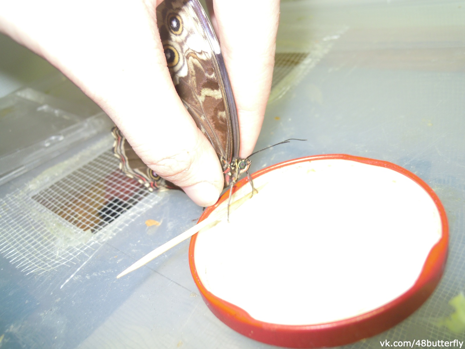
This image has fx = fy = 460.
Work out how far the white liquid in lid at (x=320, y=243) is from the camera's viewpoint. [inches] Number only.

5.3

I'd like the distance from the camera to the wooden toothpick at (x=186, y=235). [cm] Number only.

13.6

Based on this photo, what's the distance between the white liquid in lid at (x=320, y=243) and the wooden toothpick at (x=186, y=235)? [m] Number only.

0.040

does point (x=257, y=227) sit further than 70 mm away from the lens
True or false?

True

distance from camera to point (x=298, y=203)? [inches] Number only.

5.8

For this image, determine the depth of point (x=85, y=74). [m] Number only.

0.118

